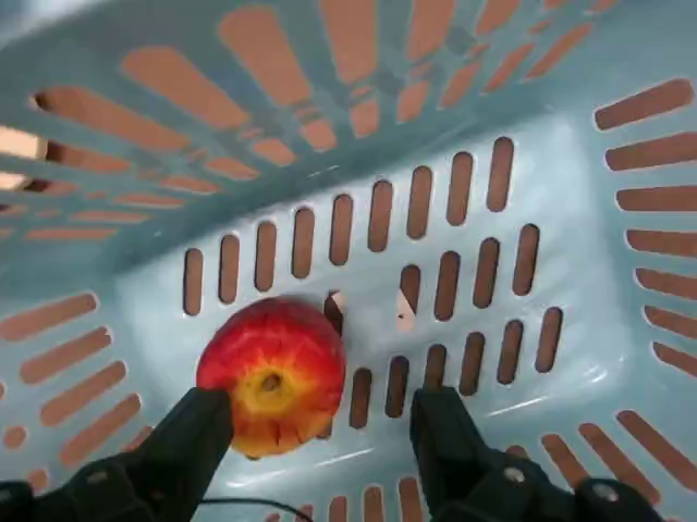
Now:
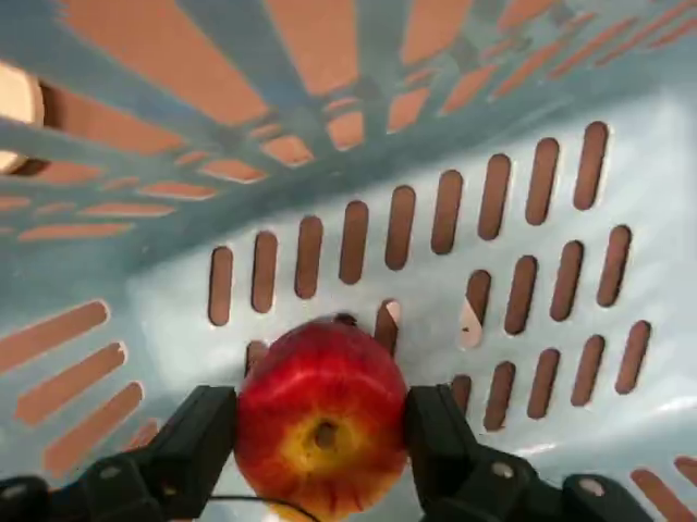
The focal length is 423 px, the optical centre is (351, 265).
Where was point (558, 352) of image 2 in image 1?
[482, 335]
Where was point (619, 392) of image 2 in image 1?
[538, 370]
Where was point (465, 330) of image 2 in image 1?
[401, 316]
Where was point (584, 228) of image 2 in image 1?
[498, 227]
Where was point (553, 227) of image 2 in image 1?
[471, 227]
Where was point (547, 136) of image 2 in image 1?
[461, 150]
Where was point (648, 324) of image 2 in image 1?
[560, 310]
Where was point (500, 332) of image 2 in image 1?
[431, 318]
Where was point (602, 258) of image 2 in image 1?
[515, 252]
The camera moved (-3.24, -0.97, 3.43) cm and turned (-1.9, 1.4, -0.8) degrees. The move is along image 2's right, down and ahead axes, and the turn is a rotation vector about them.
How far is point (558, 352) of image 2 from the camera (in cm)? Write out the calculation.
Same point in image 1: (482, 335)
Lens distortion: small
With the camera's turn undone = (482, 335) rotated by (1.9, -1.4, 0.8) degrees = (469, 322)
Parallax in x = 469 - 558 = -89 px
Pixels from centre = 469 - 351 = 118 px
Depth = (focal length * move right - pixels from centre * move ahead) / parallax = (423 * (-3.24) - 118 * 3.43) / (-89) = (-1370.52 - 404.74) / (-89) = -1775.26 / (-89) = 19.9 cm
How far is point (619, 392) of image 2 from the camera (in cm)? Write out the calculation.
Same point in image 1: (538, 370)
Lens distortion: small
With the camera's turn undone = (538, 370) rotated by (1.9, -1.4, 0.8) degrees = (523, 357)
Parallax in x = 523 - 619 = -96 px
Pixels from centre = 523 - 351 = 172 px
Depth = (focal length * move right - pixels from centre * move ahead) / parallax = (423 * (-3.24) - 172 * 3.43) / (-96) = (-1370.52 - 589.96) / (-96) = -1960.48 / (-96) = 20.4 cm
